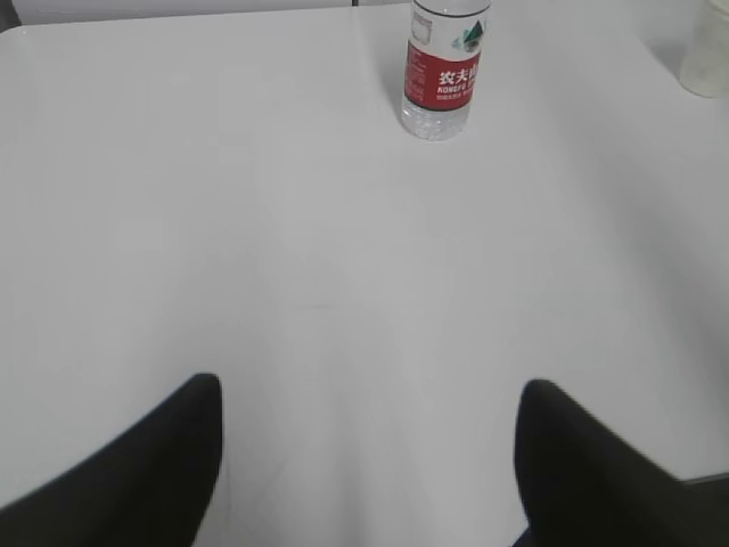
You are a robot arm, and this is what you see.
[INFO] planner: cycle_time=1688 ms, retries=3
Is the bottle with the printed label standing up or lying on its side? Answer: Standing upright
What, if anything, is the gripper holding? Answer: The gripper isn't holding anything.
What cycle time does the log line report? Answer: The log line reports a cycle time of 1688 ms.
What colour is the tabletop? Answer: The tabletop is white.
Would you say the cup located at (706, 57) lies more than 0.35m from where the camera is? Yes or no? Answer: yes
